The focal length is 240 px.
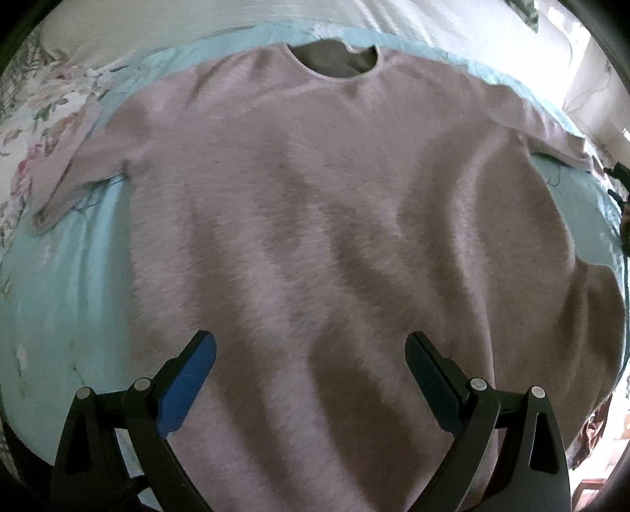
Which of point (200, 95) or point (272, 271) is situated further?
point (200, 95)

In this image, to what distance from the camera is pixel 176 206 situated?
0.519ft

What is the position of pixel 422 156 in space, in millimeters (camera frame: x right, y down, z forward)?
(90, -88, 167)

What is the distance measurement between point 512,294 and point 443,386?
0.11 m

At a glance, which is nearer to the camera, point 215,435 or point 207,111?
point 215,435

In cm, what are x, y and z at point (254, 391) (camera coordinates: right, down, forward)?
(-3.0, 6.9, 11.8)

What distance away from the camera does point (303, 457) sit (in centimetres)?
10.3

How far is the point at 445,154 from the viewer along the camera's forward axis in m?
0.17

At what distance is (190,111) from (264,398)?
27.1 centimetres

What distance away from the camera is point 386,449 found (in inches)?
3.98

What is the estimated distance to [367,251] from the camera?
0.13 meters

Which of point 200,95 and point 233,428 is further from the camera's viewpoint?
point 200,95

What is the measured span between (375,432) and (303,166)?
173mm

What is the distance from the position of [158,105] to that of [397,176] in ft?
0.96

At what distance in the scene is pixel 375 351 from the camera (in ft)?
0.40

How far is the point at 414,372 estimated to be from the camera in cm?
9.4

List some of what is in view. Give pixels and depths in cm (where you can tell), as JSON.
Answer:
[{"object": "light blue sheet", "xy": [71, 284]}, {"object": "floral cover", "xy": [36, 118]}, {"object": "pale pink short-sleeved shirt", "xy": [315, 197], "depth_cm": 14.7}]

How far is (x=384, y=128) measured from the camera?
0.588 feet
